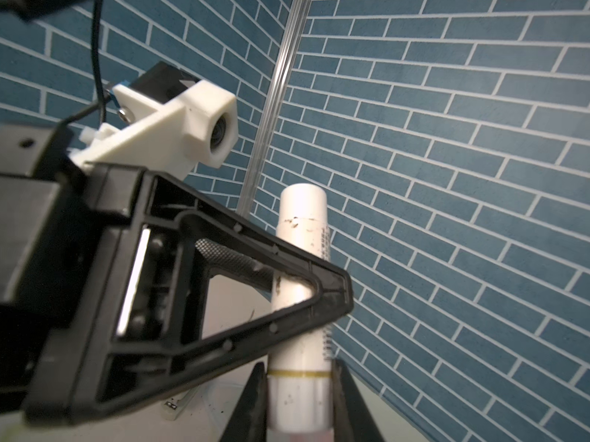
How far is the spot at (x=274, y=120) from the spot at (x=481, y=218)? I need it in meters.
0.570 m
How far is the spot at (x=66, y=203) from the spot at (x=181, y=93)? I need it in meters.
0.084 m
How far is the spot at (x=332, y=30) from the spot at (x=440, y=315)? I need it in meters.
0.678 m
Depth reading at the spot at (x=181, y=93)? I need it in meters.
0.124 m
What's the distance from my viewpoint to the spot at (x=481, y=218)? I need it in meters.
0.454 m
For the spot at (x=66, y=203) and the spot at (x=274, y=120), which is farther from the camera?
The spot at (x=274, y=120)
Which would the camera see as farther away: the spot at (x=440, y=315) or the spot at (x=332, y=30)?
The spot at (x=332, y=30)
Estimate how far from the lens the spot at (x=41, y=44) is. I need it in meters.
0.387 m
